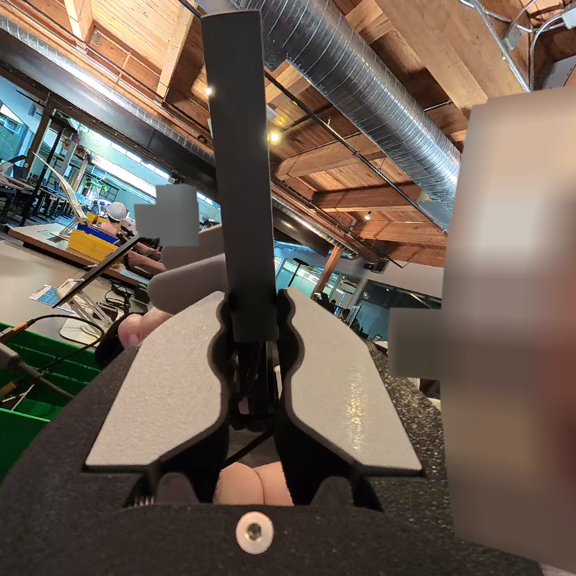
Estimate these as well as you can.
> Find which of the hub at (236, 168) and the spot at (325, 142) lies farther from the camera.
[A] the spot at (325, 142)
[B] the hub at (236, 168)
A
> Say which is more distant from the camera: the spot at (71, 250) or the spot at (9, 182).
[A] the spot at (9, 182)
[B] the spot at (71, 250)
A
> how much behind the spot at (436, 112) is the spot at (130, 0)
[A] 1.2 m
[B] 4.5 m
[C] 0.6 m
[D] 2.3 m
C
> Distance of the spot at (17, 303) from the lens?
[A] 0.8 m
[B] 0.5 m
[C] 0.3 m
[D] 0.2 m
A
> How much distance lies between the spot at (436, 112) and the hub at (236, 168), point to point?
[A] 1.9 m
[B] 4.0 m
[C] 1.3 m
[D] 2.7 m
B
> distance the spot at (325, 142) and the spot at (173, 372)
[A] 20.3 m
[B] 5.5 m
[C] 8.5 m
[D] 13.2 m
B
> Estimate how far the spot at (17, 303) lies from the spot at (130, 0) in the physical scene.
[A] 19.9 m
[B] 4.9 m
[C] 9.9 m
B
